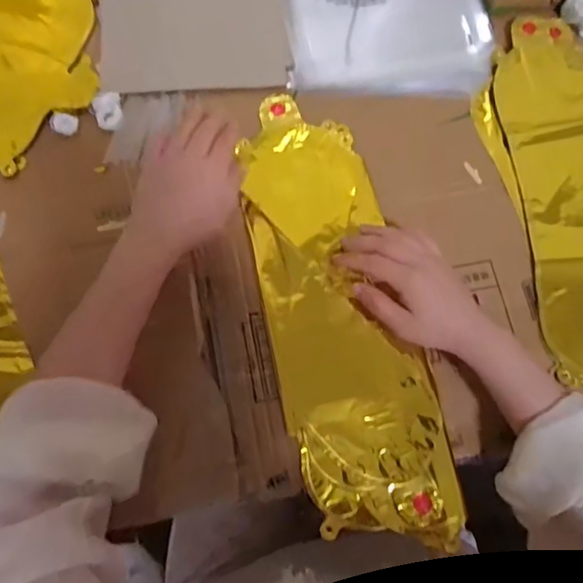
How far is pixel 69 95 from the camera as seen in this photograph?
56.8cm

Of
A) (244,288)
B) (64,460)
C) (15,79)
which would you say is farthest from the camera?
(15,79)

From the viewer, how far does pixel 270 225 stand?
52.9 centimetres

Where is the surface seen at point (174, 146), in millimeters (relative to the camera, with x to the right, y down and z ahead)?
(-102, -127, 481)

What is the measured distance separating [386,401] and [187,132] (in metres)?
0.297

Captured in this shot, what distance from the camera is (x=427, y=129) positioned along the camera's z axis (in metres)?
0.623

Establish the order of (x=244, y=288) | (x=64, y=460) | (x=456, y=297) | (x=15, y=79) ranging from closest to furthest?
1. (x=64, y=460)
2. (x=456, y=297)
3. (x=244, y=288)
4. (x=15, y=79)

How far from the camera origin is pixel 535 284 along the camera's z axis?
0.529m

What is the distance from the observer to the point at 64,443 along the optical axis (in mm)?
366

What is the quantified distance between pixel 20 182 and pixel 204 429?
30.5 cm

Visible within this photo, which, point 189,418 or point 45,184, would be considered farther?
point 45,184

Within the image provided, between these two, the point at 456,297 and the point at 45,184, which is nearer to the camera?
the point at 456,297

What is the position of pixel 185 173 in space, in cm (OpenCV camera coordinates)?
(-8.7, -9.8, 45.5)

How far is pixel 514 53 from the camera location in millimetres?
611

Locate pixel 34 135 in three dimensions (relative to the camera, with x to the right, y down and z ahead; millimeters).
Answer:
(-258, -157, 554)

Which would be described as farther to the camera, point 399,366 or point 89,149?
point 89,149

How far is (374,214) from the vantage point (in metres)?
0.538

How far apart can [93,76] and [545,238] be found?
0.491 meters

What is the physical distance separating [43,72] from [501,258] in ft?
1.659

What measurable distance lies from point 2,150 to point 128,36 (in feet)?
0.607

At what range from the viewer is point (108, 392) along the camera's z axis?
0.395 meters

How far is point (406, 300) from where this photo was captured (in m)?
0.450

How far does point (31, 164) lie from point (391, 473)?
453mm
